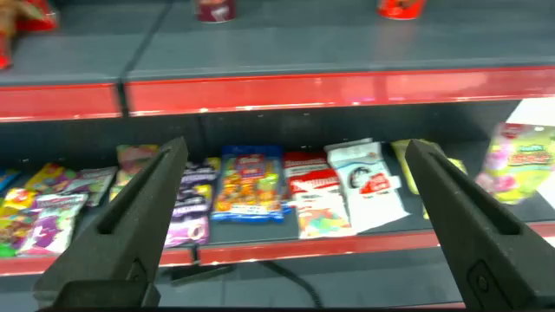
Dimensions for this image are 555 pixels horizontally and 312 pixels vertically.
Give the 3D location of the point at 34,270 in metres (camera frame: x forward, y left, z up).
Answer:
(0.651, 0.559, -0.252)

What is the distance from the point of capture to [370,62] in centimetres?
34.5

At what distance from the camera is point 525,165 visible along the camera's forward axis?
2.102ft

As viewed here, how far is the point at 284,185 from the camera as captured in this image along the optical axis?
2.333ft

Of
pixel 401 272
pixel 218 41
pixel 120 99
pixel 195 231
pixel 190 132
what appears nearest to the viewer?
pixel 120 99

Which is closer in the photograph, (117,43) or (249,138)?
(117,43)

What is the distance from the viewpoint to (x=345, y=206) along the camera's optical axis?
2.227ft

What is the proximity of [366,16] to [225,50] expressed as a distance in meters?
0.25

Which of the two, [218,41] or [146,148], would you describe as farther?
[146,148]

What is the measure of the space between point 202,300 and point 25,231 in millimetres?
516

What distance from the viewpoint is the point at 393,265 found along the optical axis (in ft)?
3.25

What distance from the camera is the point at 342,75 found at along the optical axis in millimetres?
334

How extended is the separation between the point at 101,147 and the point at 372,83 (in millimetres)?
744

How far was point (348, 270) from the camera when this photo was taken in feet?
3.21

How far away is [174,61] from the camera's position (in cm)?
35.7

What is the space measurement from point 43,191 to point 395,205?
2.879 feet

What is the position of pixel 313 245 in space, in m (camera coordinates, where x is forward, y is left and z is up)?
(0.638, -0.082, -0.190)

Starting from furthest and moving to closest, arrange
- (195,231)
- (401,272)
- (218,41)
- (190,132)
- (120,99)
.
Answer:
(401,272), (190,132), (195,231), (218,41), (120,99)

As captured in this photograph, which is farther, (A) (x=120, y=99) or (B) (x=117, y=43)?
(B) (x=117, y=43)

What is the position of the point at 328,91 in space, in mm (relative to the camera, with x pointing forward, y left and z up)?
(340, -61, 84)

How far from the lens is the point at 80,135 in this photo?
751mm

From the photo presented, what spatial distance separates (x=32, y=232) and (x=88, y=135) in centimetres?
26.1

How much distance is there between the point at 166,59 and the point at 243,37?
0.12 metres
